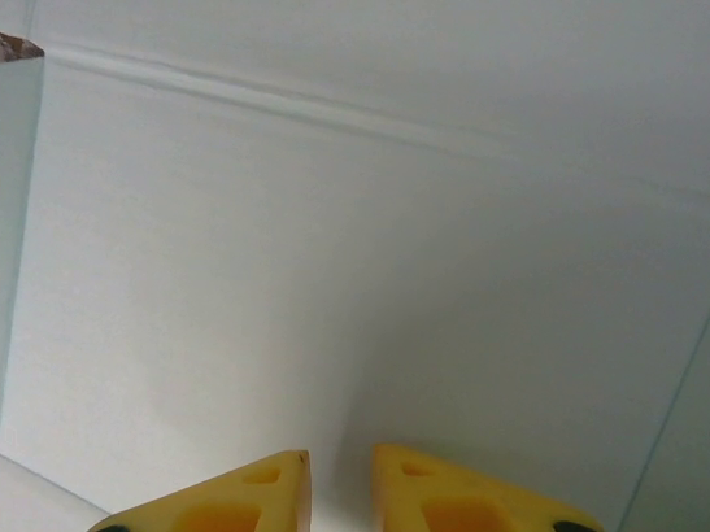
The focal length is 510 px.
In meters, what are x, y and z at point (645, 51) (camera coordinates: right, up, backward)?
(0.046, 0.034, -0.082)

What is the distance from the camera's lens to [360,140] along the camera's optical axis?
96 mm

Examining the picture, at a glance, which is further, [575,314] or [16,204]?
[16,204]

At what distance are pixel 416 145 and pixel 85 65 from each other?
3.05 inches

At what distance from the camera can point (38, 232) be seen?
4.68 inches

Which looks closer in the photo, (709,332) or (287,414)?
(709,332)

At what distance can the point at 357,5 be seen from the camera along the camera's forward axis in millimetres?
94

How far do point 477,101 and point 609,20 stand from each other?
0.023 m

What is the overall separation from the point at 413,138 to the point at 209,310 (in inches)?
2.18

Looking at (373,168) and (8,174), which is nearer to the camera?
(373,168)

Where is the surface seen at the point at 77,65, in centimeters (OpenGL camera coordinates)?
(-6.3, 4.5, -11.2)

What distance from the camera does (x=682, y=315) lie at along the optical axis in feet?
0.275

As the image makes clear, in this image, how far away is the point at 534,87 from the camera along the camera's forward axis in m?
0.087

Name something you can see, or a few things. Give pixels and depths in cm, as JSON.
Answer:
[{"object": "paper box", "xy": [347, 229], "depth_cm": 9.8}]

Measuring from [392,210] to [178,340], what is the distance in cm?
5.6

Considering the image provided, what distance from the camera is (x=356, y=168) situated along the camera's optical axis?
9.7cm

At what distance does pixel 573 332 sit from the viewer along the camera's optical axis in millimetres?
88

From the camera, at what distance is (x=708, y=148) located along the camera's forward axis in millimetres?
81
